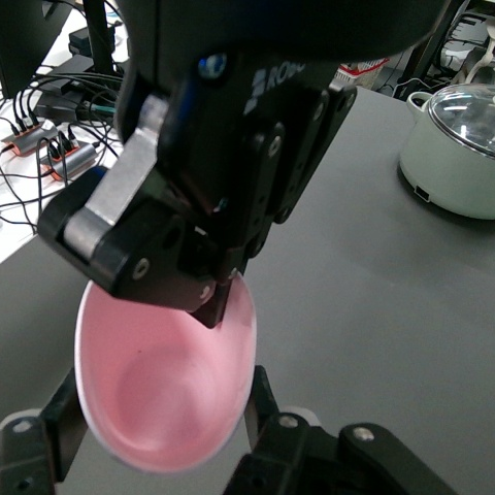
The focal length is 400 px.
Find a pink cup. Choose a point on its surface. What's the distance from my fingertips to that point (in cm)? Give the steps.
Where the fingertips would meet: pixel (167, 403), depth ≈ 16.4 cm
Pink cup: pixel (165, 381), depth ≈ 19.0 cm
Ahead = object depth - fingertip depth = 19.0 - 16.4 = 2.6 cm
Right of the fingertips ≈ -0.3 cm
Down from the fingertips ≈ -0.1 cm
Distance = sqrt(ahead^2 + right^2 + down^2) = sqrt(2.6^2 + (-0.3)^2 + (-0.1)^2) = 2.6 cm
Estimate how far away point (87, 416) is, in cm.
12.6
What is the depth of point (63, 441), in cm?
12.4
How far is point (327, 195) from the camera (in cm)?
74.4
